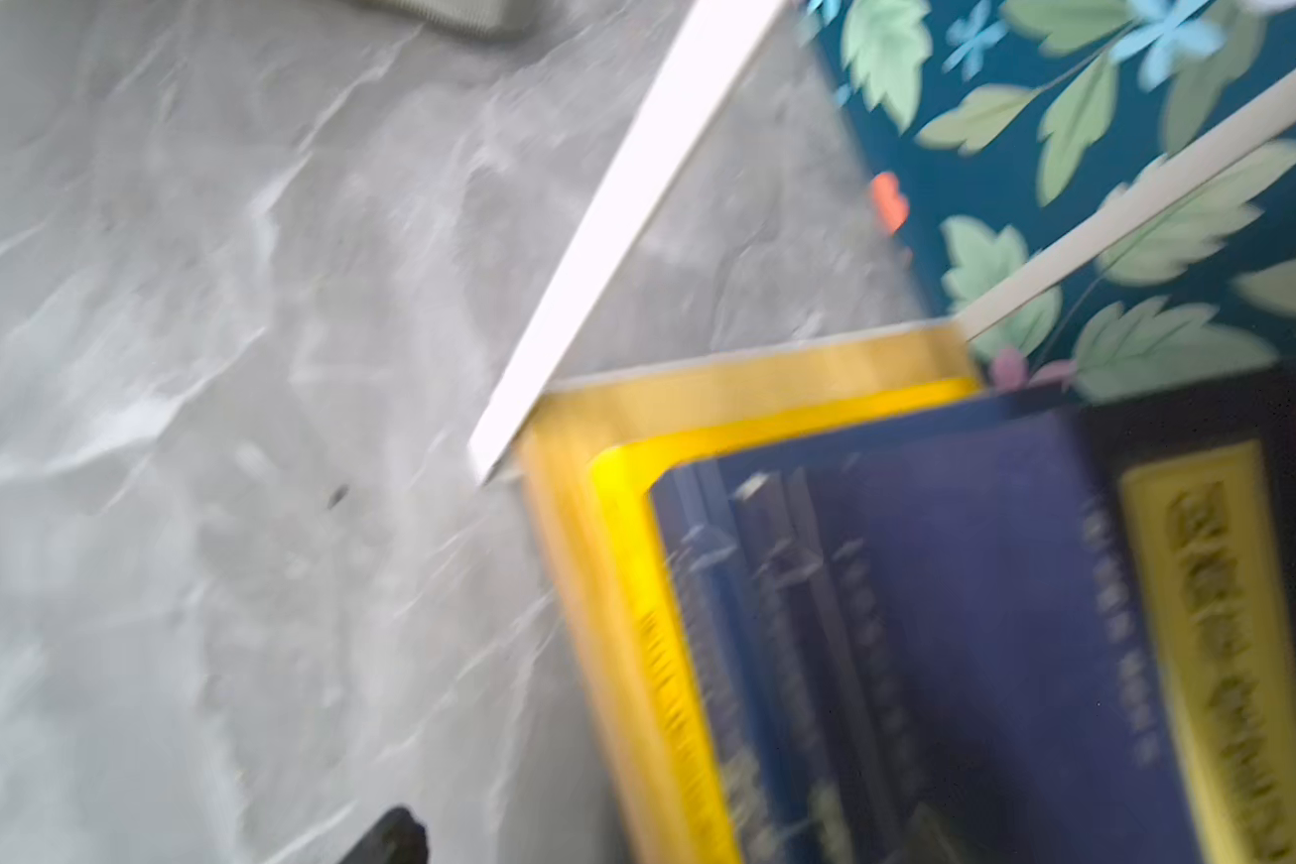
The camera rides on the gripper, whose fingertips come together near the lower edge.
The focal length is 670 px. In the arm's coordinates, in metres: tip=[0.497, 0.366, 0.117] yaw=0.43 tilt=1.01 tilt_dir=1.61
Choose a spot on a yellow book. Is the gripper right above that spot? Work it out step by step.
Yellow book: pixel (632, 424)
Spot straight below the gripper: (460, 815)
Gap right in the image ≈ 0.025 m
Gap up in the image ≈ 0.091 m
Image right, in the arm's axes = (cos(yaw), sin(yaw)) = (cos(0.43), sin(0.43)) = (0.909, 0.417)
Image up, in the arm's axes = (-sin(yaw), cos(yaw)) = (-0.417, 0.909)
Move = gap right × image right + gap up × image up = 0.025 × (0.909, 0.417) + 0.091 × (-0.417, 0.909) = (-0.015, 0.093) m
Goal = tip + move = (0.497, 0.366) + (-0.015, 0.093) = (0.482, 0.459) m
Distance to move = √((-0.015)² + 0.093²) = 0.094 m
Lined up (within 0.02 m)? 0.094 ≥ 0.02, so no
